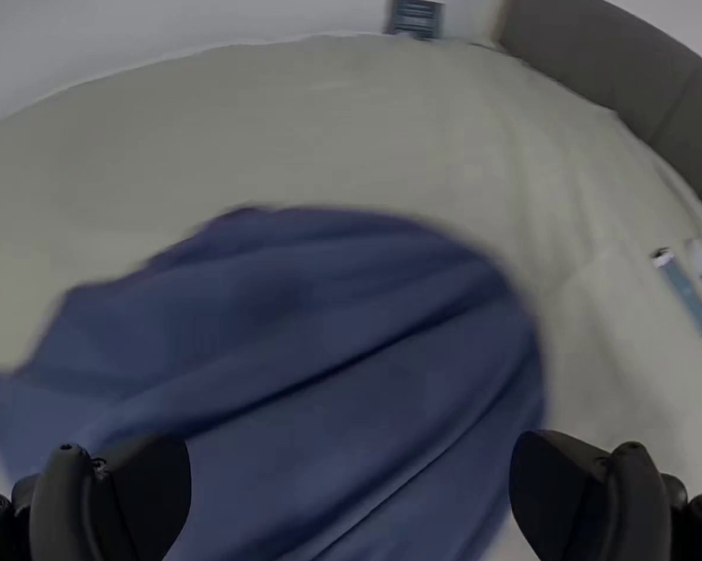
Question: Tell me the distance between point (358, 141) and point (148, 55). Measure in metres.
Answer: 0.73

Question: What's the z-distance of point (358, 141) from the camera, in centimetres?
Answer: 43

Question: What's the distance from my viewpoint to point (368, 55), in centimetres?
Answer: 68

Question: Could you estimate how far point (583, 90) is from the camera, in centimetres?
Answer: 69

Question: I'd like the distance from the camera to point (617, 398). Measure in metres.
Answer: 0.24

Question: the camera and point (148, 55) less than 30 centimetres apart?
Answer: no

